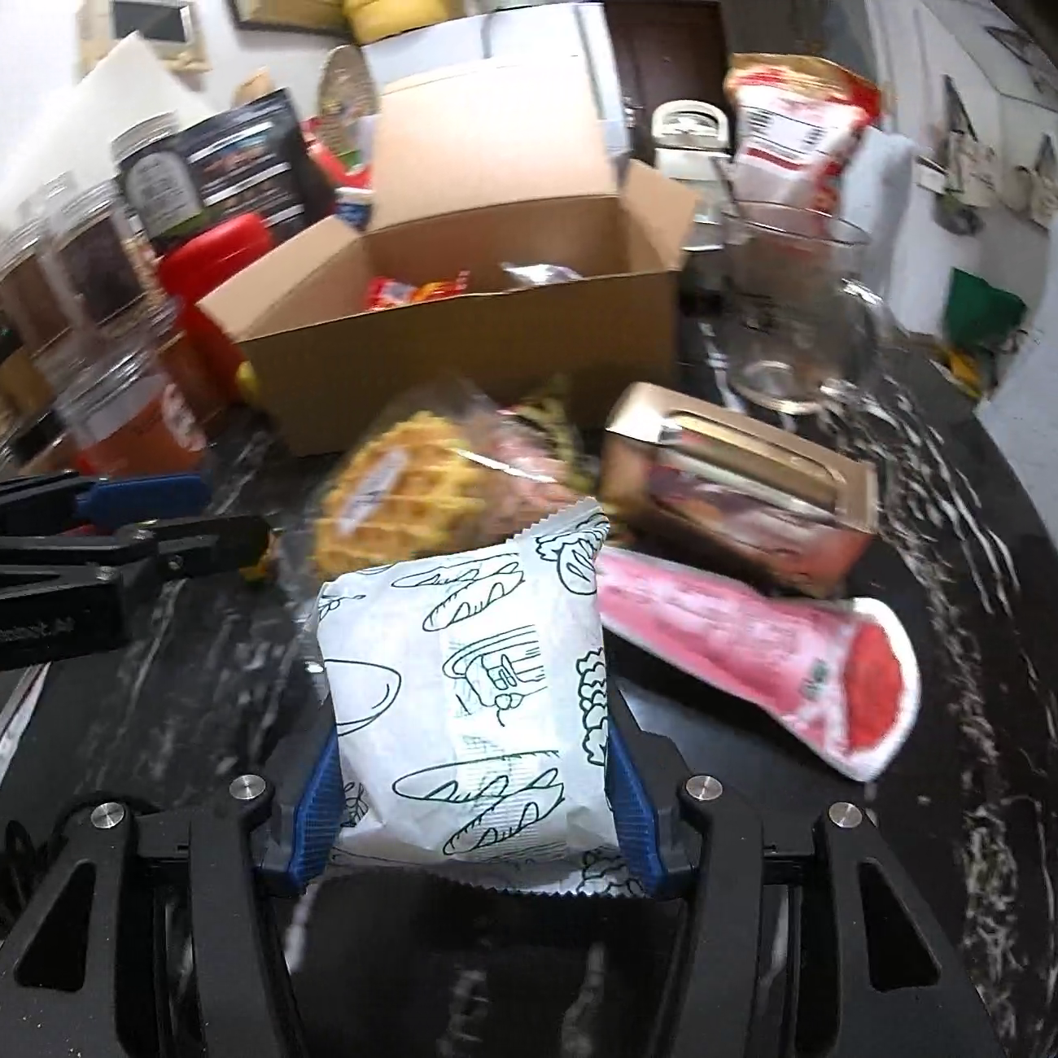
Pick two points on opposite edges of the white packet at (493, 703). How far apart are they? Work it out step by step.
True size ≈ 5.4 cm
Edge pixels: (336, 715), (606, 696)
Size in pixels = √((606 − 336)² + (715 − 696)²) = 271 px
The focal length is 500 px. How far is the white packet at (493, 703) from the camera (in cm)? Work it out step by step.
Distance from the camera = focal length × true size / size in pixels = 500 × 5.4 / 271 = 10.0 cm
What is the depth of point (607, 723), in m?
0.10
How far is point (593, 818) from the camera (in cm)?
8.3
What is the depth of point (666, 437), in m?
0.16
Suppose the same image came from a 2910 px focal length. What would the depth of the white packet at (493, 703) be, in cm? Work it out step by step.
Distance from the camera = focal length × true size / size in pixels = 2910 × 5.4 / 271 = 58.0 cm
